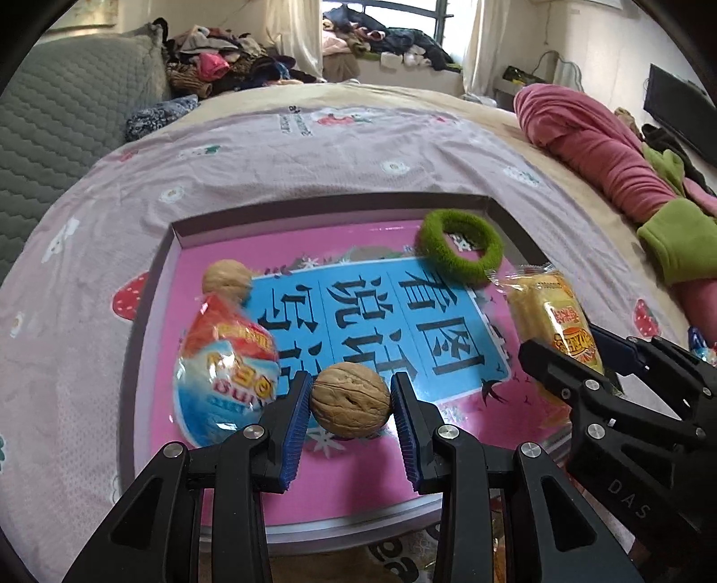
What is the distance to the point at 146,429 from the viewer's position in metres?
0.113

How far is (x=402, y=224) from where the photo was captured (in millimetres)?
239

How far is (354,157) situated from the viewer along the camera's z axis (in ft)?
1.037

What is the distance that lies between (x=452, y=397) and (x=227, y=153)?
40.7 cm

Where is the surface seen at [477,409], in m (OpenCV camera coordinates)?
(0.073, 0.060, 0.143)

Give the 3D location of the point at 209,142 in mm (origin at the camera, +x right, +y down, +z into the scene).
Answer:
(-249, -283, 366)

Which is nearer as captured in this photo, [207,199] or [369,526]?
[369,526]

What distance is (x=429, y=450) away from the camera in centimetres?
7.1

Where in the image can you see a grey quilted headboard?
(58, 134)

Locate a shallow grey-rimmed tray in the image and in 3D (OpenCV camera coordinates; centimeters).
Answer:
[188,228], at (-14.1, -6.6, 19.8)

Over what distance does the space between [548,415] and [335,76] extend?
2.550 metres

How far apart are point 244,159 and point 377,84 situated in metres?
2.433

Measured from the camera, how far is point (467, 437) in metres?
0.071

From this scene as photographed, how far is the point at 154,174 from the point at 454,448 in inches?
18.33

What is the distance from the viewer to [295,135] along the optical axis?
37.4 cm

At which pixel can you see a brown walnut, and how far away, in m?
(350,400), 0.104 m

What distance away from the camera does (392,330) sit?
17.4 centimetres

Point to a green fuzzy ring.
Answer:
[460, 250]

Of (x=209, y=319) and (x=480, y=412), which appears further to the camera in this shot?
(x=480, y=412)

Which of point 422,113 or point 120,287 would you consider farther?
point 422,113

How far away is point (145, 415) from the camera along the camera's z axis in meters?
0.117
